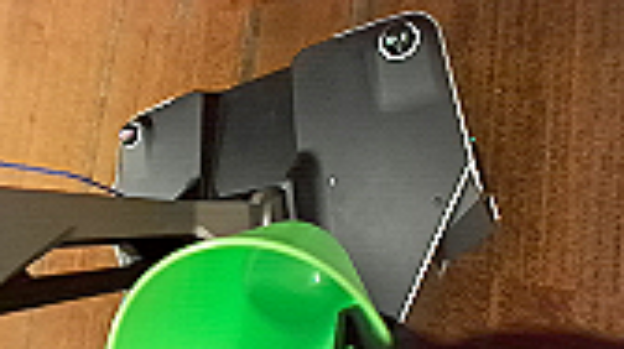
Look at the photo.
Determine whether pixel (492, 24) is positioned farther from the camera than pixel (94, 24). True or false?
false
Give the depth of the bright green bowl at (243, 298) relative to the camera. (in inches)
roughly 7.0 in
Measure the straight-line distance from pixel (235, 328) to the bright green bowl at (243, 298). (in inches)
roughly 0.6 in
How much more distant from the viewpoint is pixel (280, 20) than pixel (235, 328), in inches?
roughly 28.7 in
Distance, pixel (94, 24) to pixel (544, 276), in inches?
roughly 62.6 in
